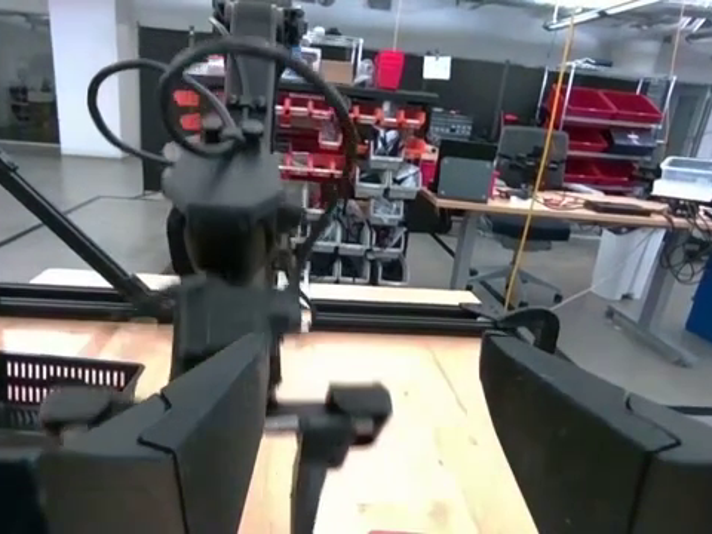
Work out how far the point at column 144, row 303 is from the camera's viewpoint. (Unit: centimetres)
approx. 62.1 cm
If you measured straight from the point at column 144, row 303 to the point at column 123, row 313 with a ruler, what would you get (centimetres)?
approx. 3.4 cm
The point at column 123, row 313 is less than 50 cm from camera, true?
nope
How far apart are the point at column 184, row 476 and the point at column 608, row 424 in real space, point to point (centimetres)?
approx. 5.6 cm
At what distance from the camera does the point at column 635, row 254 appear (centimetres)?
approx. 316.0 cm
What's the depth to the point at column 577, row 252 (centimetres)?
approx. 413.6 cm
